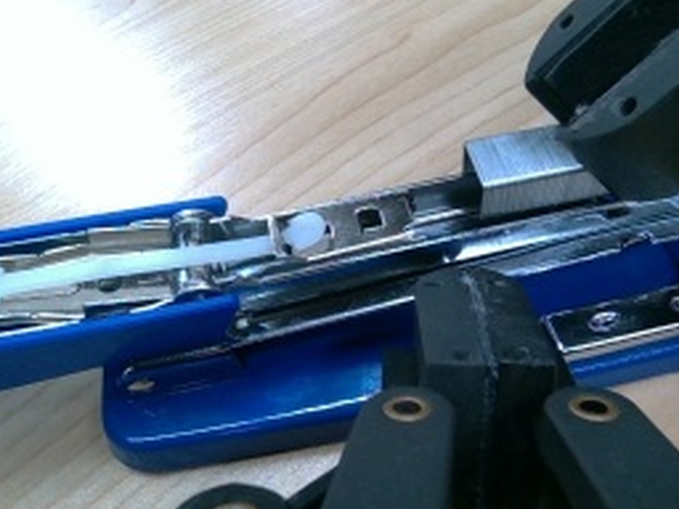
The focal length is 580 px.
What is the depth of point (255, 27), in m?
0.195
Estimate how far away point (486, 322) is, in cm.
7.3
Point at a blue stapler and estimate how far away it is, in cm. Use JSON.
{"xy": [234, 316], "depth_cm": 9.6}
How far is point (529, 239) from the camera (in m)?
0.109
